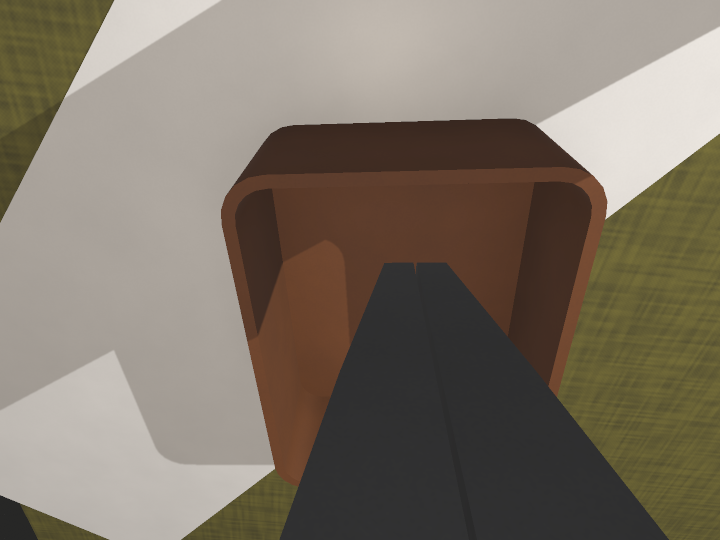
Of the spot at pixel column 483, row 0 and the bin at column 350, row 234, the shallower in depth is the spot at pixel column 483, row 0.
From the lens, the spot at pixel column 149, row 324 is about 0.257 meters away.
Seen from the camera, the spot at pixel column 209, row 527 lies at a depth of 0.370 meters.
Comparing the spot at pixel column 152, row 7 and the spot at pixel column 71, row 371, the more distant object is the spot at pixel column 71, row 371.
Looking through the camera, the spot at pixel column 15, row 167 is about 0.211 meters away.
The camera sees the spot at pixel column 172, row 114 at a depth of 0.195 meters.
